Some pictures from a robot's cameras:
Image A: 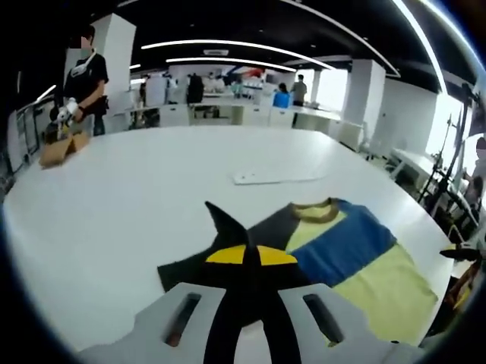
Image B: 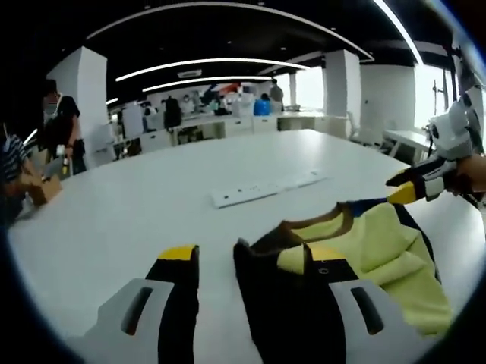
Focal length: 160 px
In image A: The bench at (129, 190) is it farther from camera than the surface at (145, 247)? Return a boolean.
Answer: true
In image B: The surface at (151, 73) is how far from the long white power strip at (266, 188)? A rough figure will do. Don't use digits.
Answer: five hundred sixty-five centimetres
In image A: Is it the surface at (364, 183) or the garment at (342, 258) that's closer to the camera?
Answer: the garment at (342, 258)
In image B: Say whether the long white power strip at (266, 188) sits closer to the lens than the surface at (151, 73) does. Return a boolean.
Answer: true
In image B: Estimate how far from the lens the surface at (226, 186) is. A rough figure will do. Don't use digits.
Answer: thirty-seven centimetres
